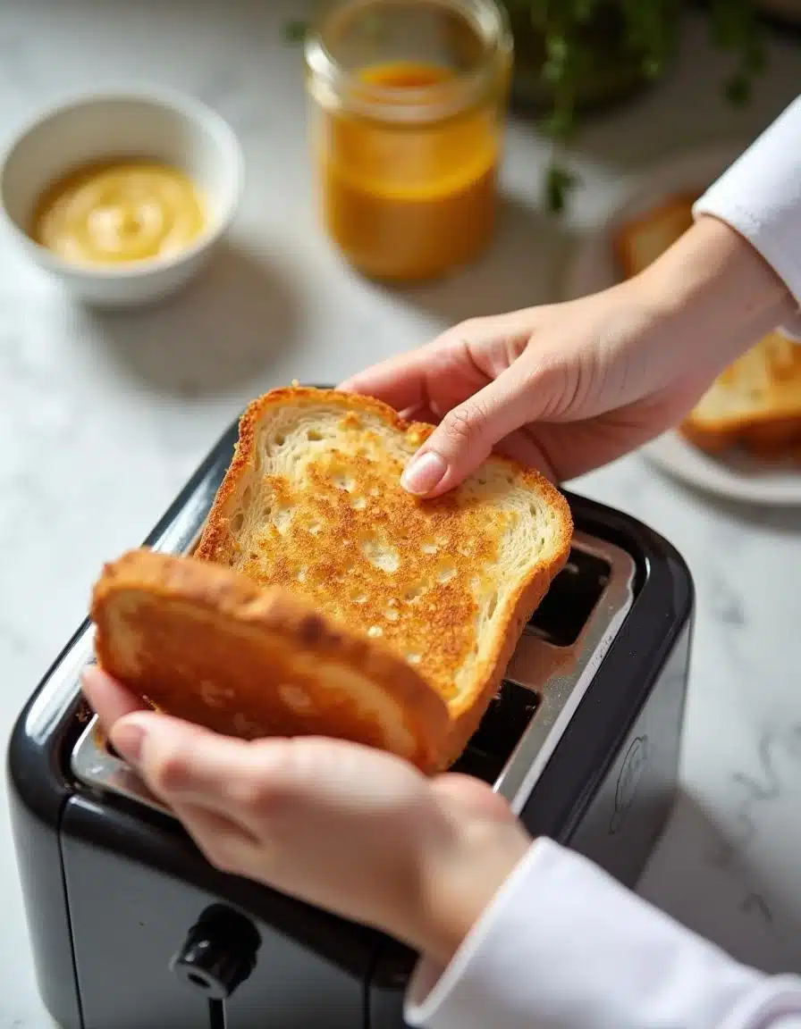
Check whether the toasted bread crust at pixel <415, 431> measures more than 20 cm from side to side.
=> no
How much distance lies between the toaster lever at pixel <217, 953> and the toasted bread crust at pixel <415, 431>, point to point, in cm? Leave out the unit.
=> 20.6
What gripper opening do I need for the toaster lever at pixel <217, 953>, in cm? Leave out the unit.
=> 2.8
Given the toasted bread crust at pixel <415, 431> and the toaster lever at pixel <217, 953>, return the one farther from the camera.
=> toasted bread crust
